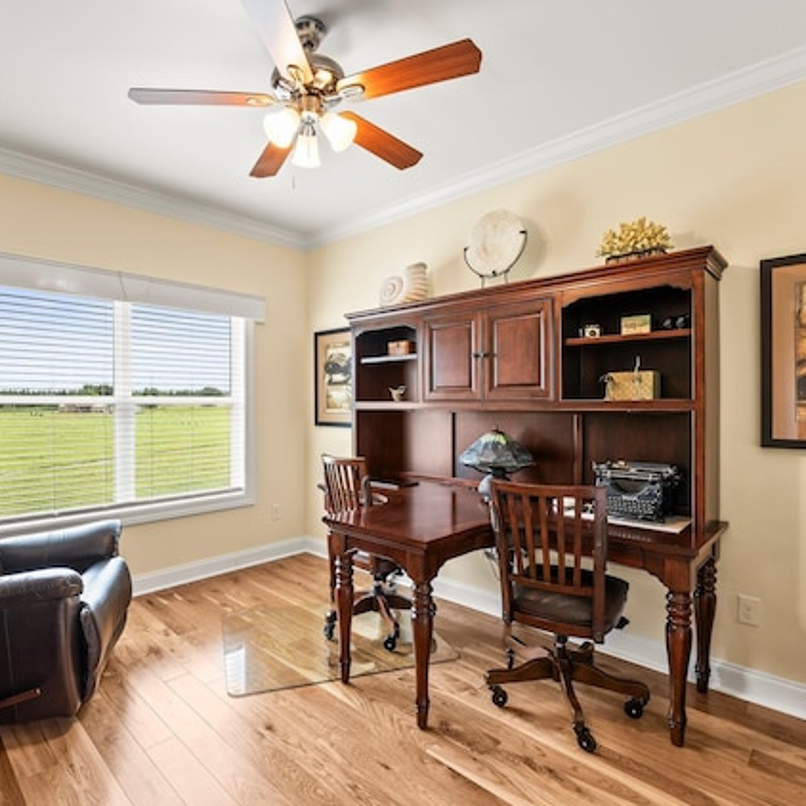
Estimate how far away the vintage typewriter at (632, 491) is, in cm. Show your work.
Opposite edges: (594, 481), (680, 481)
Real size ≈ 38.7 cm
Apparent size = 680 - 594 = 86 px
Focal length ≈ 530 px
Distance = focal length × real size / apparent size = 530 × 38.7 / 86 = 238.5 cm
